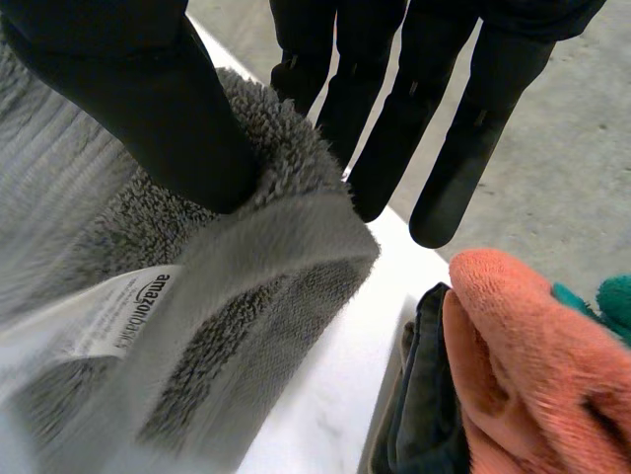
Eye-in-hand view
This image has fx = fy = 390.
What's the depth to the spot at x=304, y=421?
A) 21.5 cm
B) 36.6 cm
A
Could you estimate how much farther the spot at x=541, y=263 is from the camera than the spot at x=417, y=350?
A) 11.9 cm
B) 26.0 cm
B
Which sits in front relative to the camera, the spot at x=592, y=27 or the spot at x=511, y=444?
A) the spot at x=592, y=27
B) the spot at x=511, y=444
B
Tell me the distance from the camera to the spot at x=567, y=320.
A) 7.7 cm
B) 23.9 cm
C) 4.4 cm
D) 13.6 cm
D
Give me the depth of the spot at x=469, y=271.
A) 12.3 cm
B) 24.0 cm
B
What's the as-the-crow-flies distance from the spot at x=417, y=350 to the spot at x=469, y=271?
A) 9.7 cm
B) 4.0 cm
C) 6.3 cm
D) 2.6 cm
C
